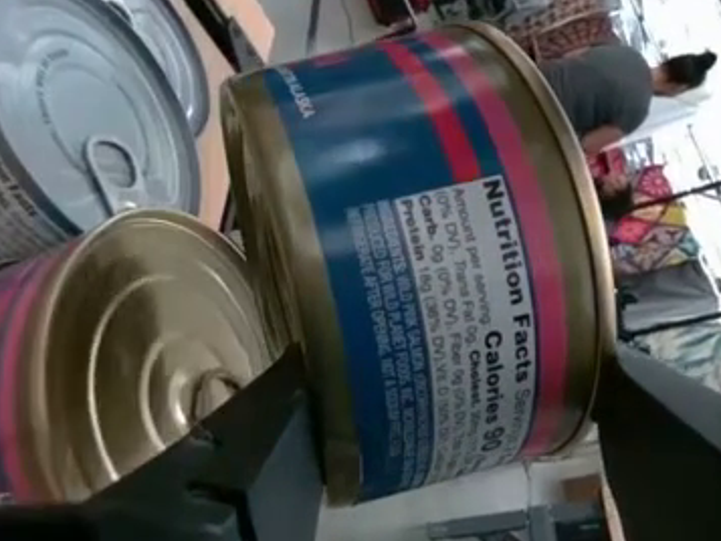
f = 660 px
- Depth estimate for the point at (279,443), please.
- 0.076 m
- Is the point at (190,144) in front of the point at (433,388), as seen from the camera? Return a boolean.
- false
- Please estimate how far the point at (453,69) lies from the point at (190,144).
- 0.154 m
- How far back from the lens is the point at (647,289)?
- 3.749 m
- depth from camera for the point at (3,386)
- 0.113 m
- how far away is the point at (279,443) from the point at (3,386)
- 0.063 m
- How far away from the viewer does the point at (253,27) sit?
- 0.627 m
